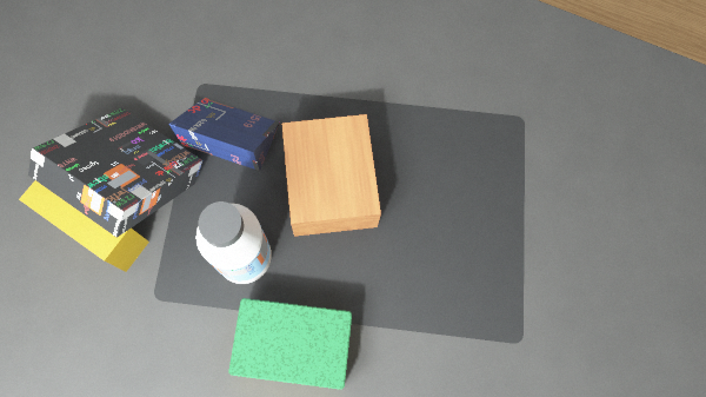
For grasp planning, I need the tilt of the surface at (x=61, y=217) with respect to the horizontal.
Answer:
Around 0°
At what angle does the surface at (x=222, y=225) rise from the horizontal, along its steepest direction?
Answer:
Around 0°
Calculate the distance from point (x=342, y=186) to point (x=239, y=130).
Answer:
Around 110 millimetres
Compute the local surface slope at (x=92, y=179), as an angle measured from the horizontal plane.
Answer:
Around 40°
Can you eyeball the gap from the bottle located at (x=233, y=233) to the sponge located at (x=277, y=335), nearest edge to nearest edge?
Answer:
Around 17 millimetres
